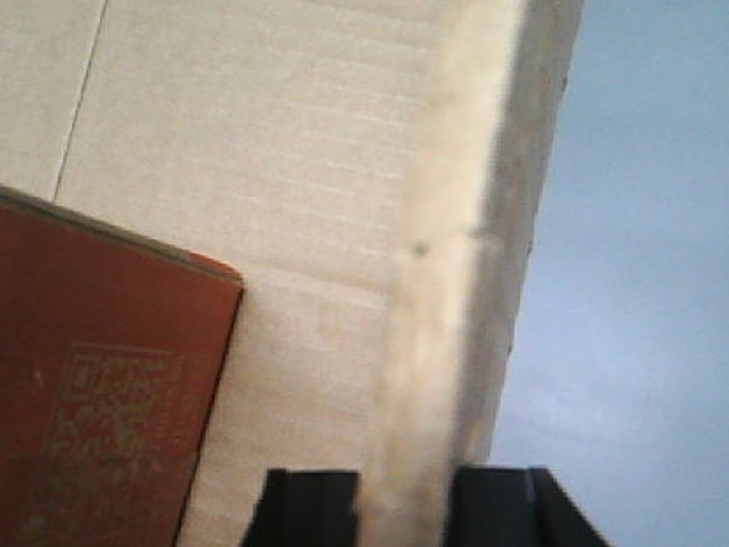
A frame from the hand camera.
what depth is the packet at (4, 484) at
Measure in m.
approx. 0.176 m

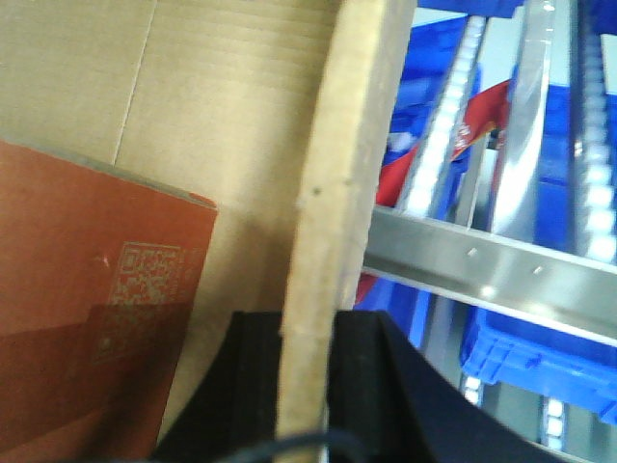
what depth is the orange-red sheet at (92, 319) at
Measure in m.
approx. 0.139 m

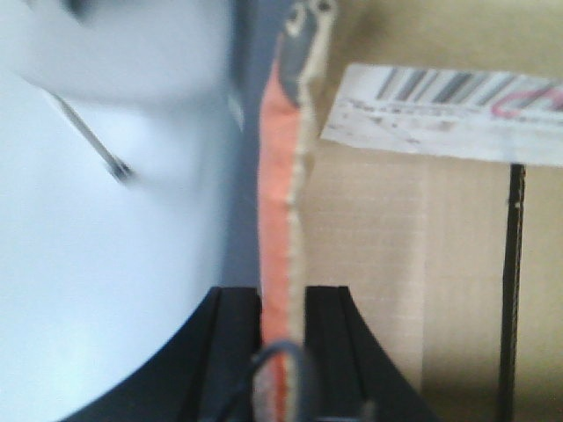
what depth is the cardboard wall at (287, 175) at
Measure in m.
approx. 0.085 m

